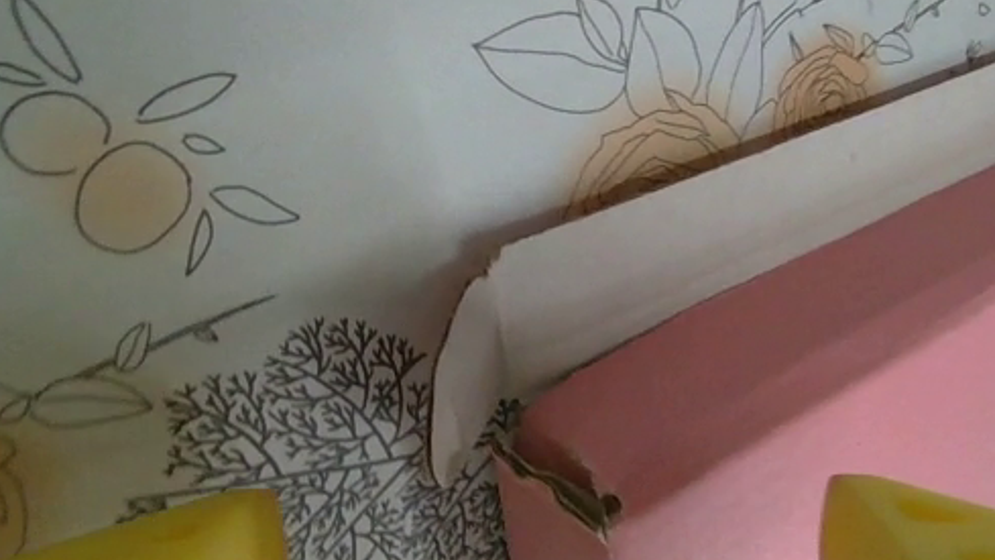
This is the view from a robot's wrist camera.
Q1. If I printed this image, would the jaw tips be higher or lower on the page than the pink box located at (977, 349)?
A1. lower

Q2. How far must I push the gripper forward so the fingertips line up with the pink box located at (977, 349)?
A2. 4.6 cm

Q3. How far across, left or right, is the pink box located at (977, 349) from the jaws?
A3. right: 7.6 cm

